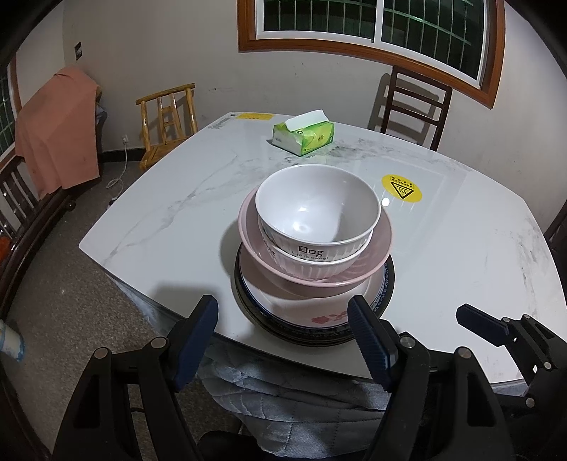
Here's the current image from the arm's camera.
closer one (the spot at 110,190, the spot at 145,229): The spot at 145,229.
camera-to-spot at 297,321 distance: 8.0 in.
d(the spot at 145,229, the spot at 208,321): 12.5 in.
